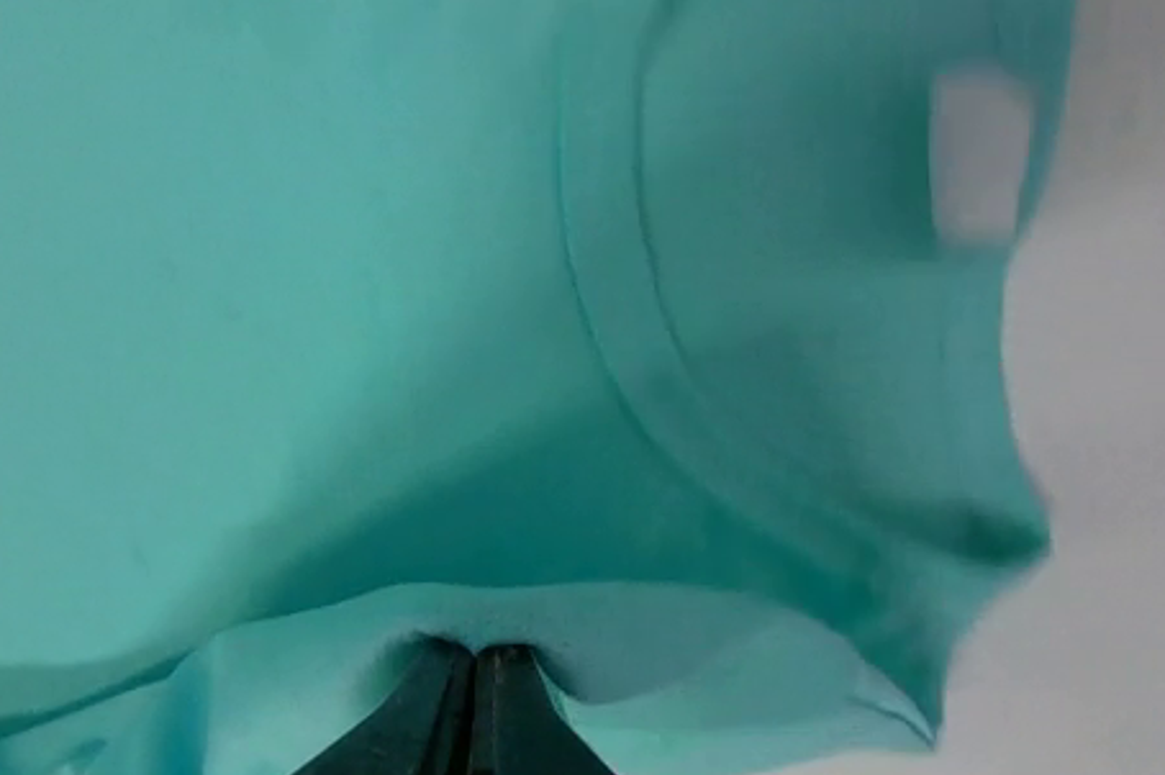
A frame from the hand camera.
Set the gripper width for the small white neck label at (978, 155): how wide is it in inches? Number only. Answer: 0.7
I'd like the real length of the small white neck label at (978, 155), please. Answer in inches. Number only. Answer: 1.3
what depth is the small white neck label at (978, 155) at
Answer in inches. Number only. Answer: 7.3
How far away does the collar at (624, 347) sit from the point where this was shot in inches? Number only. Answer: 8.0
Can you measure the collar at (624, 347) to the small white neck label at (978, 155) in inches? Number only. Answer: 2.9
